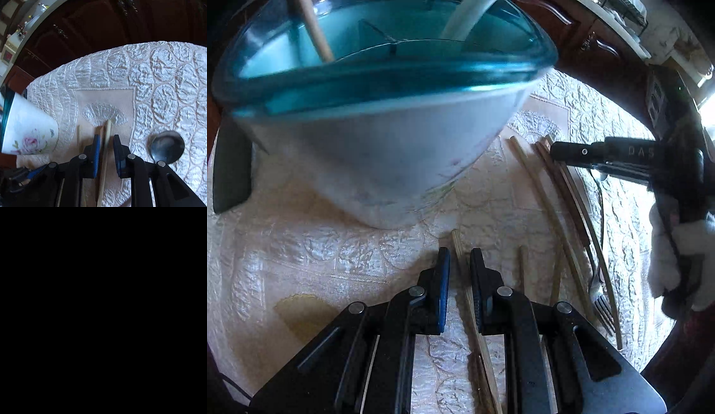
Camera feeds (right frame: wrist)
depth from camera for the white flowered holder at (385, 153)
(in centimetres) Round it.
4 cm.
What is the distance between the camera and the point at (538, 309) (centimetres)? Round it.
7 cm.
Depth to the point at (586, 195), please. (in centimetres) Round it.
18 cm.
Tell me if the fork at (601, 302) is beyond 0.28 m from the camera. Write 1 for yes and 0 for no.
0
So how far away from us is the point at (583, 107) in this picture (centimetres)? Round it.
19 cm.
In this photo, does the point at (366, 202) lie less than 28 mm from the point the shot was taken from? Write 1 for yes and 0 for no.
0
